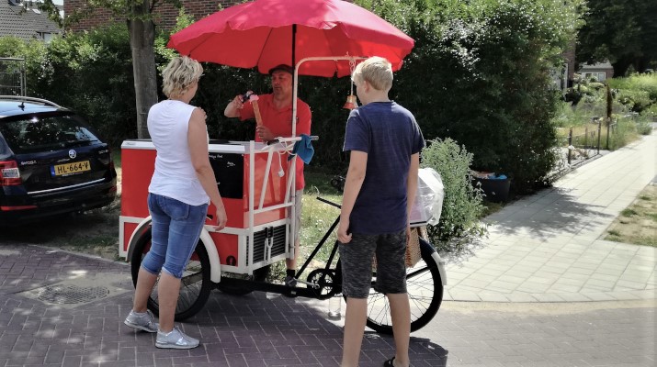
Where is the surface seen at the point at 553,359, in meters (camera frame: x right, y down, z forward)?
(1.55, 1.21, 4.31)

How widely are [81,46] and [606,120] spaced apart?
1517 cm

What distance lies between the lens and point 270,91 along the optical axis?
12.5 meters

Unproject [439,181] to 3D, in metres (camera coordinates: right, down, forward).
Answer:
(0.84, -0.02, 4.72)

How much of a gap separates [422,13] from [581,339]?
6.93 meters

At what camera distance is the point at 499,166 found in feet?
33.1

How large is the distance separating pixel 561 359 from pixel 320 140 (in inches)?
325

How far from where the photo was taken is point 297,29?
5.49 m

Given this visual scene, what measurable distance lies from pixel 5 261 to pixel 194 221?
10.8 feet

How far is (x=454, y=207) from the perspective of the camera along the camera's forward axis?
7.20 metres

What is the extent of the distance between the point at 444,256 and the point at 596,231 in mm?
2591

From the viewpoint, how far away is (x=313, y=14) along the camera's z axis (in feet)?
14.0

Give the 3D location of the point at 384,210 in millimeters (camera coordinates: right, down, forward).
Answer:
(320, 155, 3580)

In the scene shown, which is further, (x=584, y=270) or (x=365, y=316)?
(x=584, y=270)

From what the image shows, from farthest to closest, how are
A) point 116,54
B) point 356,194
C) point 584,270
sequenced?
1. point 116,54
2. point 584,270
3. point 356,194

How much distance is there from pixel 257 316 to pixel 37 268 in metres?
2.54

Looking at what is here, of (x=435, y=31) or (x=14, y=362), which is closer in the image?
(x=14, y=362)

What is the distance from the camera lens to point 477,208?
775 cm

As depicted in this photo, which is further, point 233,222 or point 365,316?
point 233,222

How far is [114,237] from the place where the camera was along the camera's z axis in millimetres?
7246

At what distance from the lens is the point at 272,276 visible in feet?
19.0

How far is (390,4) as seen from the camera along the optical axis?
1055cm

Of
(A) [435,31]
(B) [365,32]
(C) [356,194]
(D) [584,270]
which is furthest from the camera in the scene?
(A) [435,31]
